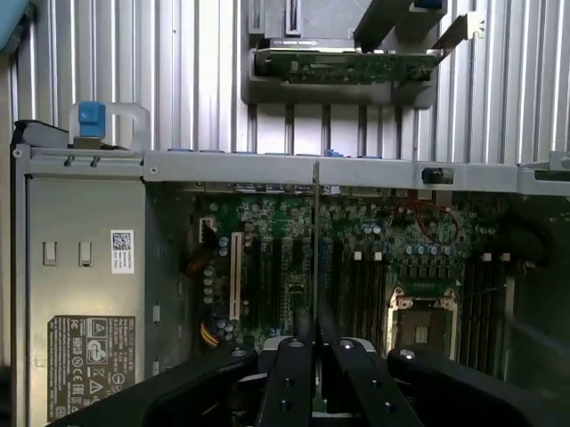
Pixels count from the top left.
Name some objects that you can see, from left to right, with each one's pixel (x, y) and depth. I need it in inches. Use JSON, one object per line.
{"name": "metal computer chassis", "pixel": [63, 199], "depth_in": 7.8}
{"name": "green motherboard", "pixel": [370, 250], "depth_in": 14.2}

